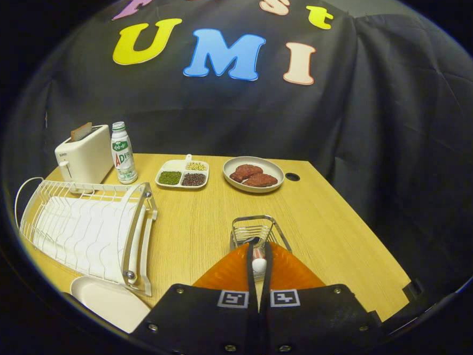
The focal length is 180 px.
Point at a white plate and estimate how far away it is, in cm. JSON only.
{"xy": [270, 168], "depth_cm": 63.3}
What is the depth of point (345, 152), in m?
0.904
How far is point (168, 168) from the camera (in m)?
0.518
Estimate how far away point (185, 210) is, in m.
0.392
